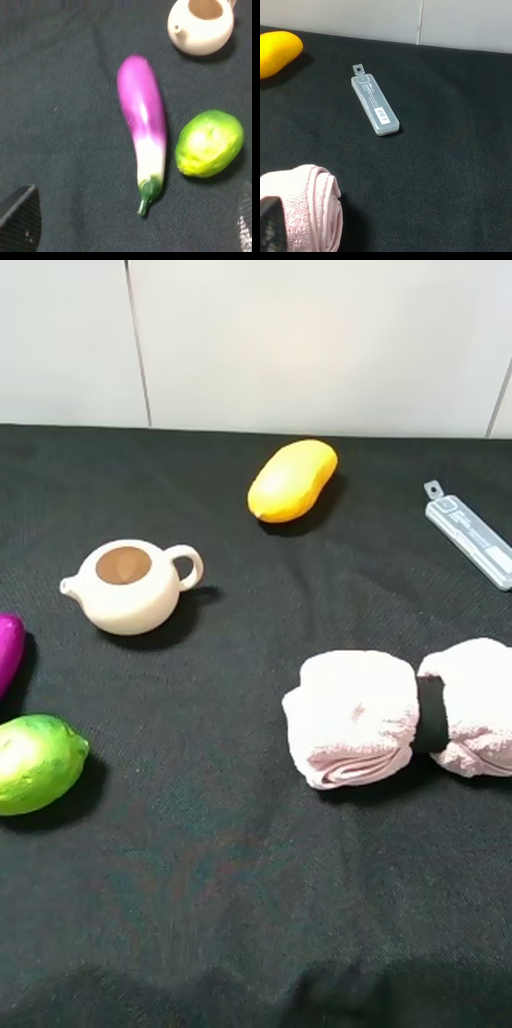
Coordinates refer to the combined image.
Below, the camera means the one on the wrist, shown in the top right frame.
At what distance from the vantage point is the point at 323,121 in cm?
46.9

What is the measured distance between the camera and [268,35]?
20.12 inches

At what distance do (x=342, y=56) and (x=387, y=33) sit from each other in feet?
0.362

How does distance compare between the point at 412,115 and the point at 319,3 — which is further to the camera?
the point at 319,3

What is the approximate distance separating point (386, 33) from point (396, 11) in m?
0.054

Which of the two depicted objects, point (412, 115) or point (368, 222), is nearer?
point (368, 222)

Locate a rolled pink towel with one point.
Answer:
[305, 210]

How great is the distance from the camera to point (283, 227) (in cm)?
9.7

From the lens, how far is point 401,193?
15.26 inches

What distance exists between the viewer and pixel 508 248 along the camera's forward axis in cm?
34.2

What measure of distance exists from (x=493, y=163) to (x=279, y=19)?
0.511m

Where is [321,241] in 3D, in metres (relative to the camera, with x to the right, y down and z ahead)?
(-0.063, 0.114, 0.299)

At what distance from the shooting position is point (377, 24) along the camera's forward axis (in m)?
0.590

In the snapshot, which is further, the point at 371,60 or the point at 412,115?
the point at 371,60

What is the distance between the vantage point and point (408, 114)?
0.479 m

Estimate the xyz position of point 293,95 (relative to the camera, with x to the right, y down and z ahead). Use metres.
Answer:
(-0.156, -0.052, 0.505)

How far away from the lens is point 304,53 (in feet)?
1.902

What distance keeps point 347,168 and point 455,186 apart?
15.2 cm
